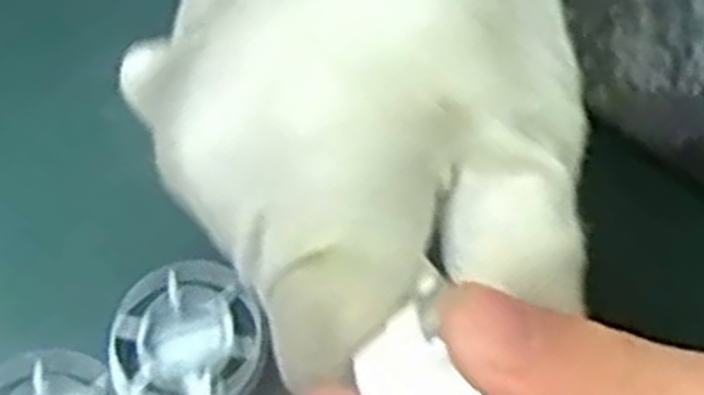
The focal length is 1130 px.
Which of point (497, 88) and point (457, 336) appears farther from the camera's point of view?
point (497, 88)

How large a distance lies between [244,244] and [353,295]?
2.2 centimetres

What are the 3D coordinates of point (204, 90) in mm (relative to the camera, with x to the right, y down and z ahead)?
(-27, -19, 204)

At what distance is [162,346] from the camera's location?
0.915 ft

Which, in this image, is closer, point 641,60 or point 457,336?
point 457,336

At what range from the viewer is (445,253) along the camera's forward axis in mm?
197

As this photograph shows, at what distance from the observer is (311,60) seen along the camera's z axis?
7.65 inches

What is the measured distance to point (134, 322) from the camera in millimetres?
284

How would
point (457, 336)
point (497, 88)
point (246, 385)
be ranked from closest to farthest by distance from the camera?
point (457, 336) < point (497, 88) < point (246, 385)

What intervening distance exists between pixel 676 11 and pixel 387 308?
12.3 centimetres

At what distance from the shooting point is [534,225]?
199 millimetres

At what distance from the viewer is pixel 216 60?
204 millimetres

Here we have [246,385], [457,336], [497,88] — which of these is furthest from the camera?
[246,385]

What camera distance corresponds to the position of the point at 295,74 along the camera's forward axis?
19.4 cm

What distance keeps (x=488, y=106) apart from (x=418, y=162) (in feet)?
0.051

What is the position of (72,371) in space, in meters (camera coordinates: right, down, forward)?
(-0.068, 0.043, 0.277)

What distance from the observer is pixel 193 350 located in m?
0.279

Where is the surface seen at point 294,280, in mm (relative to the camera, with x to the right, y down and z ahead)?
(-10, 14, 191)

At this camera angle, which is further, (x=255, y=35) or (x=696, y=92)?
(x=696, y=92)

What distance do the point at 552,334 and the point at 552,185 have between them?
3.8cm

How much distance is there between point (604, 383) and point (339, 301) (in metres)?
0.046

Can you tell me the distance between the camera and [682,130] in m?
0.285

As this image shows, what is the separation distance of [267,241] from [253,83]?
0.028 meters
